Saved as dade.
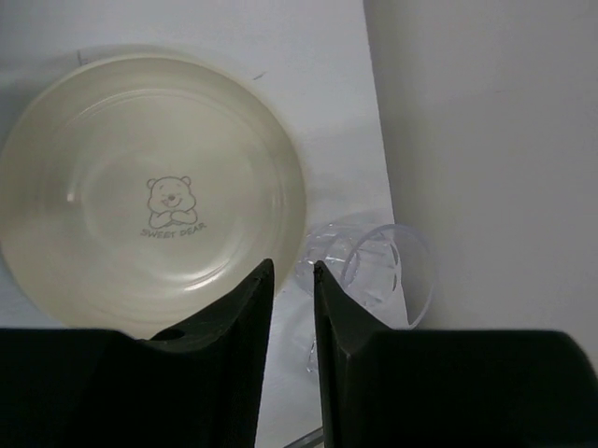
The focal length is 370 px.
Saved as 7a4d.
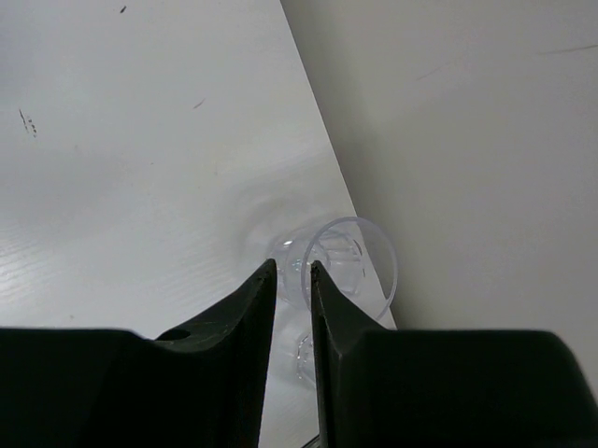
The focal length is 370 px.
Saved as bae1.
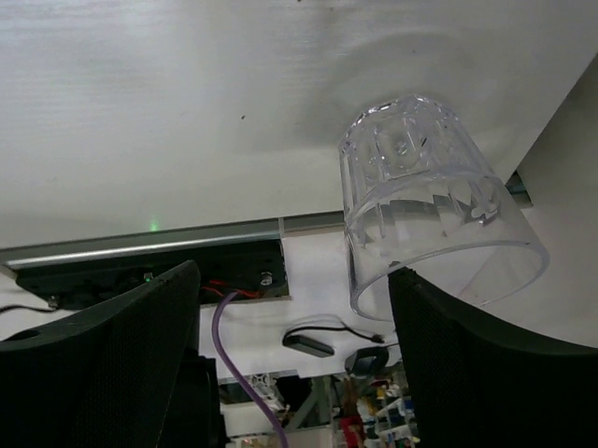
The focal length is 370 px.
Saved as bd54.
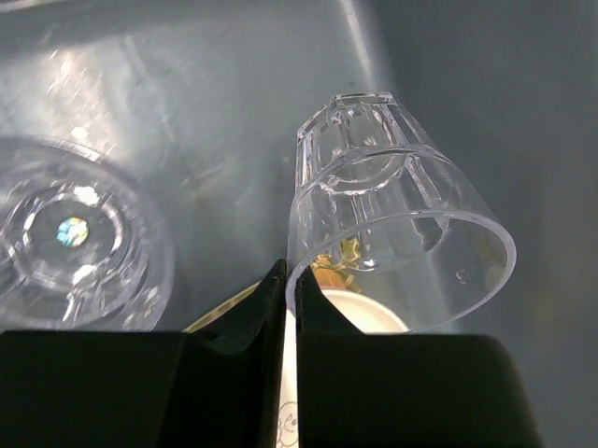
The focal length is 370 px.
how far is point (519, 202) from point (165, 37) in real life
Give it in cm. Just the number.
23
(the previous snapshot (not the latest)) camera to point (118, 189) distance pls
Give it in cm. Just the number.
21
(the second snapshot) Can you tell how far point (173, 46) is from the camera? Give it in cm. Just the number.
30
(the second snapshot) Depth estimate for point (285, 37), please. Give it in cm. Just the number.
34
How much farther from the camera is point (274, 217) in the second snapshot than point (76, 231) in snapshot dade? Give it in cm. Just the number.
9
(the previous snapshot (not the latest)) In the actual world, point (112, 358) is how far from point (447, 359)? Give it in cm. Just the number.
8
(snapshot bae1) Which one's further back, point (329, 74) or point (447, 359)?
point (329, 74)
